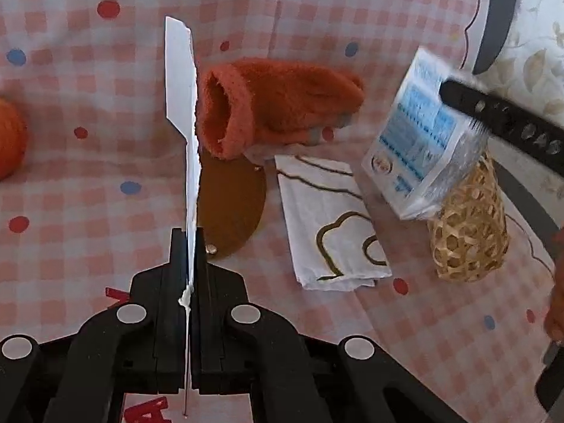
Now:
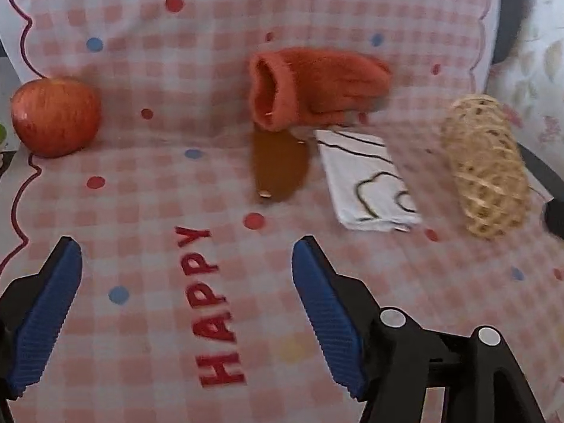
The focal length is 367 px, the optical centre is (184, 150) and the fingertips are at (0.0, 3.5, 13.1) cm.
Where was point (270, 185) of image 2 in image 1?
[217, 235]
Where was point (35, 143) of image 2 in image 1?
out of view
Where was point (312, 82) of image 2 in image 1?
[274, 98]
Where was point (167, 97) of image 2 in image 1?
[102, 116]
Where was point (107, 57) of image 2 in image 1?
[32, 71]
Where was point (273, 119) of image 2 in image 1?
[225, 146]
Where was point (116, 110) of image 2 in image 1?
[45, 129]
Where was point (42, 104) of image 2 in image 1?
out of view
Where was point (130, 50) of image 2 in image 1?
[57, 64]
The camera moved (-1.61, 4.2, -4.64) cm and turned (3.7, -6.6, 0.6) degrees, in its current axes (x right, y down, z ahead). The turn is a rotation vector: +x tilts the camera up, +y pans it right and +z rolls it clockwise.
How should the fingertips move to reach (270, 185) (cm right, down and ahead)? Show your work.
In image 1: (217, 235)
Lens distortion: small
Corrected for the turn = (217, 235) rotated by (-3.7, 6.6, -0.6) degrees = (262, 262)
Disparity in y = 262 - 185 = 77 px
Pixels from centre = 262 - 150 = 112 px
Depth = (focal length * move down - pixels from centre * move ahead) / disparity = (367 * 4.2 - 112 * (-4.64)) / 77 = (1541.4 - (-519.68)) / 77 = 2061.08 / 77 = 26.8 cm
Right of the camera = (x - centre x) * depth / focal length = (270 - 184) * 26.8 / 367 = 6.3 cm
Down from the camera = (y - centre y) * depth / focal length = (185 - 150) * 26.8 / 367 = 2.6 cm
Offset = (right, down, depth) - fingertips = (6.3, 2.6, 26.8) - (0.0, 3.5, 13.1) = (6.3, -0.9, 13.7) cm
Between the fingers? no
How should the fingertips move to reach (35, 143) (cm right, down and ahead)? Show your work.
In image 1: out of view, so can't triangulate
Depth ≈ 29.6 cm
Right of the camera ≈ -12.7 cm
Down from the camera ≈ -0.6 cm
Offset = (right, down, depth) - fingertips = (-12.7, -0.6, 29.6) - (0.0, 3.5, 13.1) = (-12.7, -4.1, 16.5) cm
Between the fingers? no
